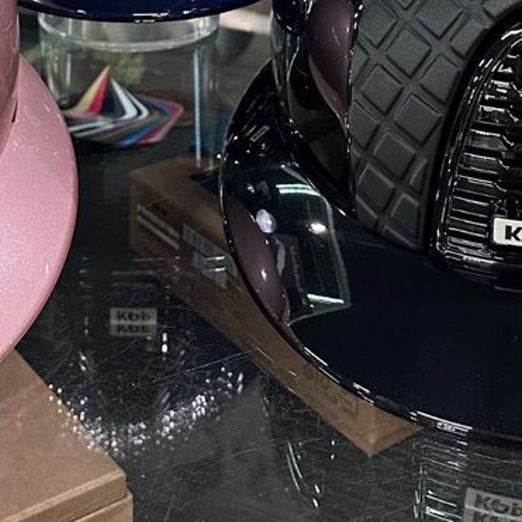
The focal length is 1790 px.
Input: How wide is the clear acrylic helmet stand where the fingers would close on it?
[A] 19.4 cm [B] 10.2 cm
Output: [B]
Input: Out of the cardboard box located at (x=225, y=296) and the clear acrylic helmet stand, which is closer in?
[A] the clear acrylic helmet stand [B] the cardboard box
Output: [B]
